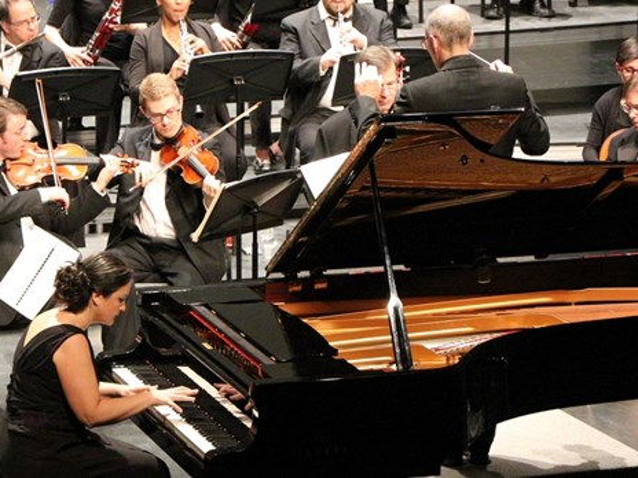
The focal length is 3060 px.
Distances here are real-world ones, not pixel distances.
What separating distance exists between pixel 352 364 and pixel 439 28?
3195 millimetres

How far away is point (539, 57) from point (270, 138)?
3891 millimetres

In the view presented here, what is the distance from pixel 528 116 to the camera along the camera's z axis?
1266cm

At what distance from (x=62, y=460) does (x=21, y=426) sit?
6.8 inches

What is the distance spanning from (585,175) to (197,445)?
228 cm

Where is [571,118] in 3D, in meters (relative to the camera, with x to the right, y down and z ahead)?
(1.61, -0.77, 19.52)

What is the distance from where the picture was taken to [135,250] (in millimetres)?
13607

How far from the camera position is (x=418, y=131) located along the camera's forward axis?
8.93m

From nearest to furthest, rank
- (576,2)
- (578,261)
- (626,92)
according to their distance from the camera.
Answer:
(578,261) < (626,92) < (576,2)

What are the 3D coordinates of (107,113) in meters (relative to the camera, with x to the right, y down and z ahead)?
(-1.02, -0.61, 14.80)

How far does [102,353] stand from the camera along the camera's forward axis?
1032 cm

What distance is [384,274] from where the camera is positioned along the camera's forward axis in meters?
10.3

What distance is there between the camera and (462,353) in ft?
31.9

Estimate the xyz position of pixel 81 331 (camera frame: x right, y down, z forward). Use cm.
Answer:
(-72, 28, 936)

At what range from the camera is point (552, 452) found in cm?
1176

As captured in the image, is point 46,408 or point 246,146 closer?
point 46,408

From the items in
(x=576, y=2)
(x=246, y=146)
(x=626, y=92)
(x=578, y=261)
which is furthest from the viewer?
(x=576, y=2)

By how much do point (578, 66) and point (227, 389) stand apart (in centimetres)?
1153

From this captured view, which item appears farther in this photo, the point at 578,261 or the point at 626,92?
the point at 626,92

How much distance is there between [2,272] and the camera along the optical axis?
42.0ft

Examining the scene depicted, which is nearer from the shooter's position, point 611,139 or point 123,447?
point 123,447

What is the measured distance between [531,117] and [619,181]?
1999mm

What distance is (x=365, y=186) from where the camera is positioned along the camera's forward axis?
31.6 feet
